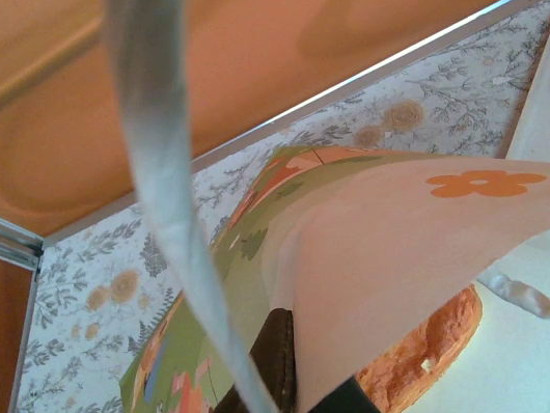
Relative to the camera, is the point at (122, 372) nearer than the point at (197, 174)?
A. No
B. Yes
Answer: B. Yes
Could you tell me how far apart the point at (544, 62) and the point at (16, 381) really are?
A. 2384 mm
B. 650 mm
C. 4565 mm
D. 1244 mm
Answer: B. 650 mm
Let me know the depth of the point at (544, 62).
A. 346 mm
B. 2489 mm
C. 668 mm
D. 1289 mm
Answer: A. 346 mm
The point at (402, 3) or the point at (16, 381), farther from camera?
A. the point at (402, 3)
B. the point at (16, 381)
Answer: B. the point at (16, 381)
